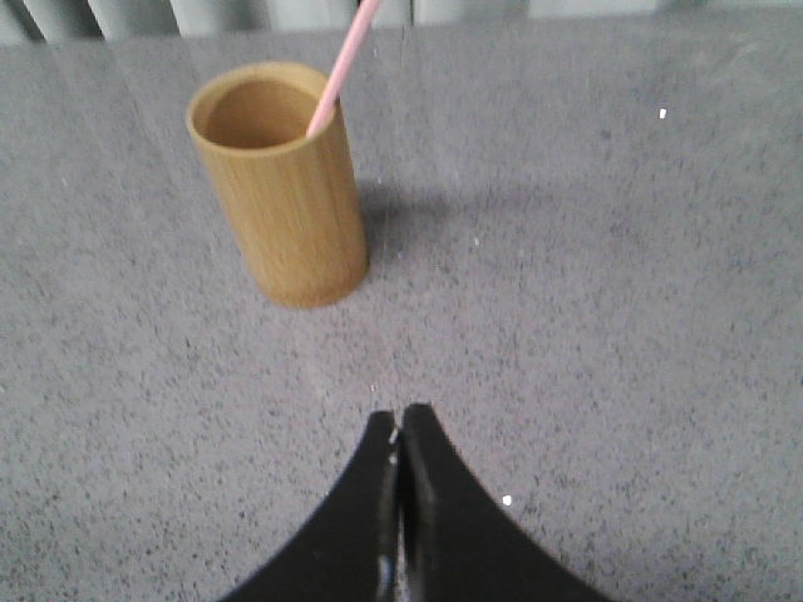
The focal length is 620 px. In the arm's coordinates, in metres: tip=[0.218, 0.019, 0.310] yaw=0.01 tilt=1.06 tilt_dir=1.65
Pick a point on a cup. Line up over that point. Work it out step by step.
Cup: at (282, 182)
Going straight down, the gripper lands: below the image
Gap right in the image ≈ -0.072 m
Gap up in the image ≈ 0.190 m
Image right, in the arm's axes = (cos(yaw), sin(yaw)) = (cos(0.01), sin(0.01)) = (1.000, 0.010)
Image up, in the arm's axes = (-sin(yaw), cos(yaw)) = (-0.010, 1.000)
Move = gap right × image right + gap up × image up = -0.072 × (1.000, 0.010) + 0.190 × (-0.010, 1.000) = (-0.074, 0.189) m
Goal = tip + move = (0.218, 0.019) + (-0.074, 0.189) = (0.144, 0.208) m
Length of the move = √((-0.074)² + 0.189²) = 0.203 m
Lined up before the move (within 0.02 m)? 0.203 ≥ 0.02, so no
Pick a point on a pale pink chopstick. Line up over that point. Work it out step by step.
Pale pink chopstick: at (349, 43)
Going straight down, the gripper lands: below the image
Gap right in the image ≈ -0.030 m
Gap up in the image ≈ 0.224 m
Image right, in the arm's axes = (cos(yaw), sin(yaw)) = (cos(0.01), sin(0.01)) = (1.000, 0.010)
Image up, in the arm's axes = (-sin(yaw), cos(yaw)) = (-0.010, 1.000)
Move = gap right × image right + gap up × image up = -0.030 × (1.000, 0.010) + 0.224 × (-0.010, 1.000) = (-0.032, 0.224) m
Goal = tip + move = (0.218, 0.019) + (-0.032, 0.224) = (0.186, 0.243) m
Length of the move = √((-0.032)² + 0.224²) = 0.226 m
Lined up before the move (within 0.02 m)? 0.226 ≥ 0.02, so no
